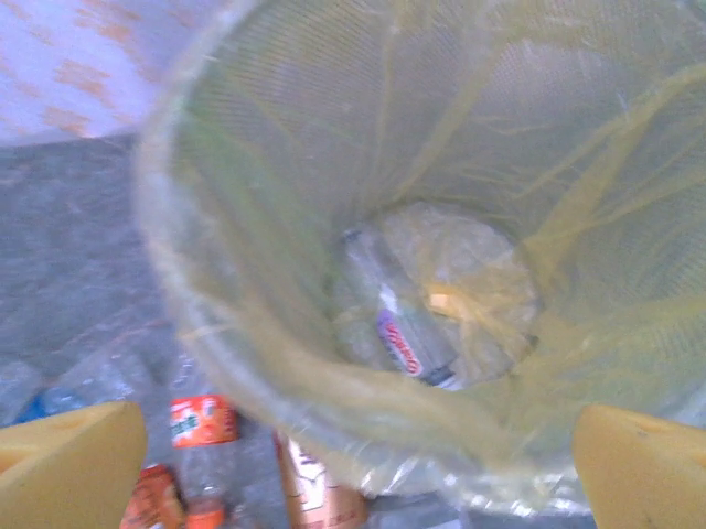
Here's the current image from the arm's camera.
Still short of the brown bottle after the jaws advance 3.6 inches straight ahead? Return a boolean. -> True
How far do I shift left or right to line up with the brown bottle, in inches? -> Left 1.1 inches
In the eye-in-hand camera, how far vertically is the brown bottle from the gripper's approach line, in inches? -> Down 9.5 inches
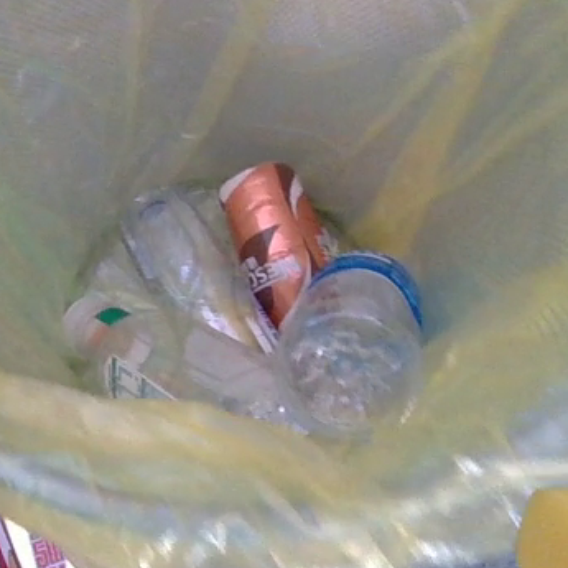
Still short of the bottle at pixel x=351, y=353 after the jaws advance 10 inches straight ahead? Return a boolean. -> False
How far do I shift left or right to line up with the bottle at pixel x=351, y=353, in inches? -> Right 2.6 inches
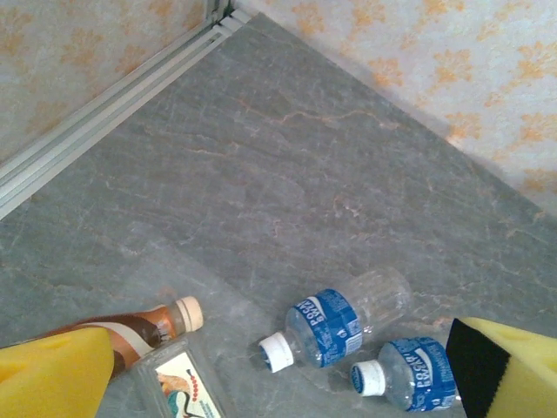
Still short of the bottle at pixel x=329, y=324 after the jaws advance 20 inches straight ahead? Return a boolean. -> False
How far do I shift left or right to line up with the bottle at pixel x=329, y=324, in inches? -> Right 1.8 inches
